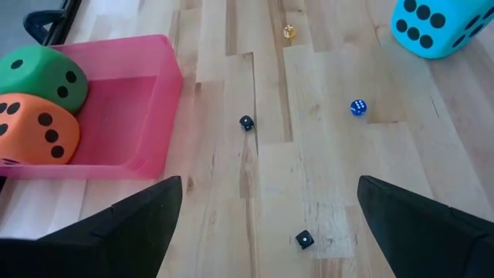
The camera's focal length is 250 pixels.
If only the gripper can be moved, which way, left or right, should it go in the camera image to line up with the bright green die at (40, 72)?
left
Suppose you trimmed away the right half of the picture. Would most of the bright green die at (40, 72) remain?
yes
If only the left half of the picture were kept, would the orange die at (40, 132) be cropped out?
no
